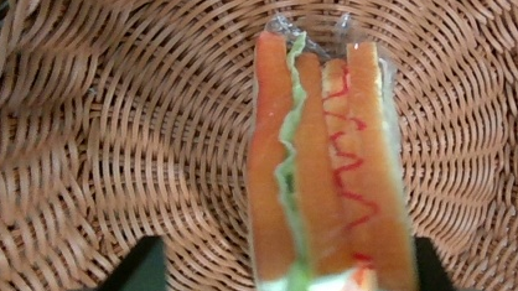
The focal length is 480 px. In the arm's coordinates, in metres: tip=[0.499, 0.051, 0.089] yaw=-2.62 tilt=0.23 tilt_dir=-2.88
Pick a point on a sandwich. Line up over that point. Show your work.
Sandwich: pixel (329, 180)
Where the gripper would land: (289, 251)
Error right in the image ≈ 0.011 m
Error up in the image ≈ 0.029 m
Image right, in the arm's axes = (cos(yaw), sin(yaw)) = (cos(-2.62), sin(-2.62)) = (-0.867, -0.498)
Image up, in the arm's axes = (-sin(yaw), cos(yaw)) = (0.498, -0.867)
Move = error right * image right + error up * image up = 0.011 * (-0.867, -0.498) + 0.029 * (0.498, -0.867) = (0.005, -0.031) m
New position = tip + move = (0.499, 0.051) + (0.005, -0.031) = (0.504, 0.020) m
Length of the move = sqrt(0.005^2 + (-0.031)^2) = 0.031 m
Lined up before moving (within 0.02 m)? 0.031 >= 0.02, so no
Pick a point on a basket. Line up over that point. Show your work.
Basket: pixel (113, 68)
Where the gripper would land: (289, 251)
Error right in the image ≈ -0.064 m
Error up in the image ≈ 0.053 m
Image right, in the arm's axes = (cos(yaw), sin(yaw)) = (cos(-2.62), sin(-2.62)) = (-0.867, -0.498)
Image up, in the arm's axes = (-sin(yaw), cos(yaw)) = (0.498, -0.867)
Move = error right * image right + error up * image up = -0.064 * (-0.867, -0.498) + 0.053 * (0.498, -0.867) = (0.082, -0.014) m
New position = tip + move = (0.499, 0.051) + (0.082, -0.014) = (0.581, 0.037) m
Length of the move = sqrt(0.082^2 + (-0.014)^2) = 0.083 m
Lined up before moving (within 0.02 m)? 0.083 >= 0.02, so no
